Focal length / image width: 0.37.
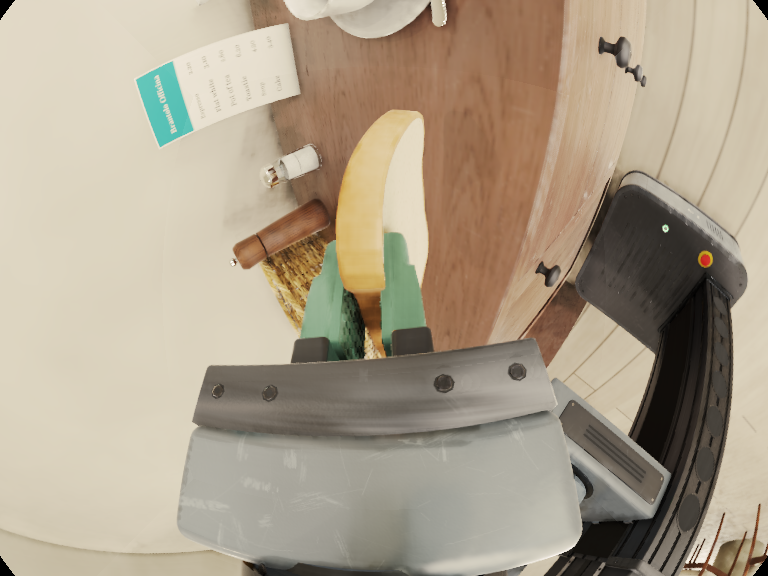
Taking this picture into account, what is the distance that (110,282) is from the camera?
350 mm

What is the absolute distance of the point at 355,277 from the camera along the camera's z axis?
0.083m

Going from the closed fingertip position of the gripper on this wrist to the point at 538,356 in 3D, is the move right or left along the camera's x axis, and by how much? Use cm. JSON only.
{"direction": "right", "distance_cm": 4.3}

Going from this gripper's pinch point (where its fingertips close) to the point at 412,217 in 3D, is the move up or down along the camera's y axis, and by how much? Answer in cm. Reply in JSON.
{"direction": "up", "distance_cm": 3.1}

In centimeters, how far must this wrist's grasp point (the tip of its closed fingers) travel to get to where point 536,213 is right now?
12.9

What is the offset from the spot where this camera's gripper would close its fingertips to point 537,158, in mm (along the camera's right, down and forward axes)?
(101, -71, 14)

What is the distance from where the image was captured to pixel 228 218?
0.478 m

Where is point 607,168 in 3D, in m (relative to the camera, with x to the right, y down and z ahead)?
(0.526, -0.281, 0.475)

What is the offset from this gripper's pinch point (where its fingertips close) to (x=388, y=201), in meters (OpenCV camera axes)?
(0.007, -0.024, -0.026)

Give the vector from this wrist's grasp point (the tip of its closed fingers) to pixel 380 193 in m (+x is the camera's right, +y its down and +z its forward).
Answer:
(0.004, -0.018, -0.053)

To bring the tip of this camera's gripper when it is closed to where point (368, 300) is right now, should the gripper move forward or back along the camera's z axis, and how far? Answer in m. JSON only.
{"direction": "back", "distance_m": 0.026}

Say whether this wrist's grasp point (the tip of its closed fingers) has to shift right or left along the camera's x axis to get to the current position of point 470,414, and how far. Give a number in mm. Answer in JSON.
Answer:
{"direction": "right", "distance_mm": 24}

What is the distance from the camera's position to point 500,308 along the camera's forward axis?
0.829ft

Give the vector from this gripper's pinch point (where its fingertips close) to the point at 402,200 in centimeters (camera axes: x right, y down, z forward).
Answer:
(1.4, -3.3, 0.1)

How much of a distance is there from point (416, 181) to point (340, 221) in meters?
0.089

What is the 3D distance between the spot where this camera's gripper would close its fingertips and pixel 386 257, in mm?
27

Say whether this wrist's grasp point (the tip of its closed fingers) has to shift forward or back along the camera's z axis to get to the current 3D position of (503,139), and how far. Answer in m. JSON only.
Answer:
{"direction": "forward", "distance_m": 0.025}

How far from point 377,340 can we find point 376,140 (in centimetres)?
8.6

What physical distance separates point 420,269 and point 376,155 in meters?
0.109

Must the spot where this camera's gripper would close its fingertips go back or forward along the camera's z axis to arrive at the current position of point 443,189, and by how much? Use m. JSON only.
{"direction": "forward", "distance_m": 0.097}
